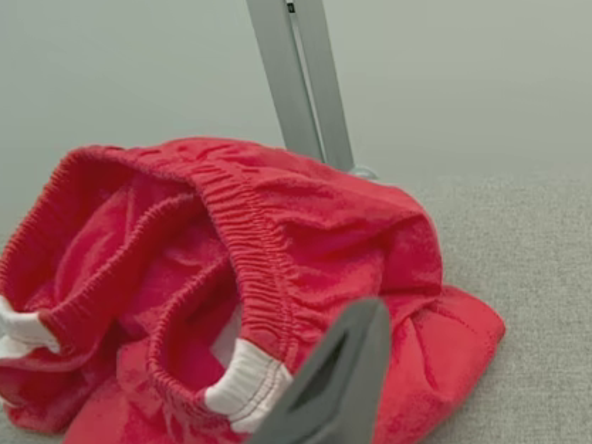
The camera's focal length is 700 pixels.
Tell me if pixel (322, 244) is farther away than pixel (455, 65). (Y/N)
N
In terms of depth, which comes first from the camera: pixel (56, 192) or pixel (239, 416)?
pixel (239, 416)
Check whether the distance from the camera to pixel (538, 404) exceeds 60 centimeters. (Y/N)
N
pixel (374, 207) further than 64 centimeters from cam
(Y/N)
N
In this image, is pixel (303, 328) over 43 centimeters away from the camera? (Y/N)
N
